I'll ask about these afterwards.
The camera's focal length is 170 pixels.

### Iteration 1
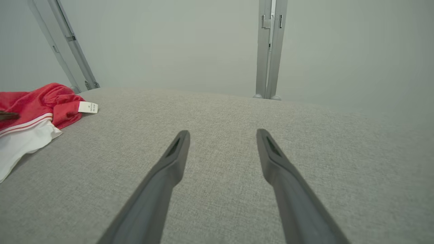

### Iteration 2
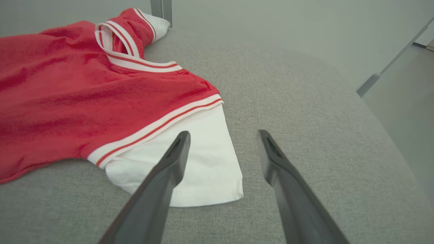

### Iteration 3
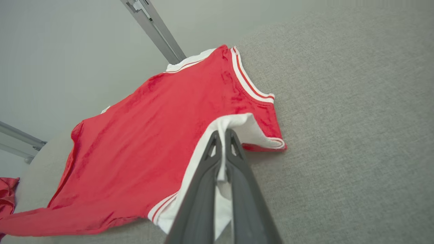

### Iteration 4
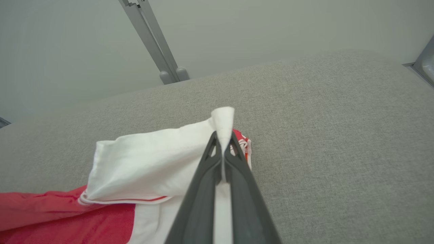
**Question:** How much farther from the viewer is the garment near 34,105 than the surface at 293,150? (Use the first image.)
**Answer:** About 0.098 meters

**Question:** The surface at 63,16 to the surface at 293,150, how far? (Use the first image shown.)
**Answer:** About 1.216 meters

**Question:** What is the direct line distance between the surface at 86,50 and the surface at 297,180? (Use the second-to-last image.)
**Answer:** About 0.809 meters

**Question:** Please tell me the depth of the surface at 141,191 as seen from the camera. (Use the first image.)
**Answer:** About 0.066 meters

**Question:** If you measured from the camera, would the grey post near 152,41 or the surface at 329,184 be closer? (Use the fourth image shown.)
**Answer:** The surface at 329,184

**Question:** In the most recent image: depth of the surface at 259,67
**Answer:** About 0.338 meters

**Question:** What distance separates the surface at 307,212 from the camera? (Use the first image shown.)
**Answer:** About 0.060 meters

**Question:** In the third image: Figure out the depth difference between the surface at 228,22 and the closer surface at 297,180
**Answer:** About 0.447 meters

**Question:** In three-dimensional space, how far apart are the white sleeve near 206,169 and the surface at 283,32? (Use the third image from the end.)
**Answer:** About 0.683 meters

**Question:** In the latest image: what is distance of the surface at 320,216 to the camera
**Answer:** About 0.161 meters

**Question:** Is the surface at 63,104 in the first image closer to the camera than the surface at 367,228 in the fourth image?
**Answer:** No

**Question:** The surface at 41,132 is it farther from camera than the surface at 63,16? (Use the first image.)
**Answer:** No

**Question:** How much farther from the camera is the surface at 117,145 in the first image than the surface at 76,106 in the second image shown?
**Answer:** 0.076 meters

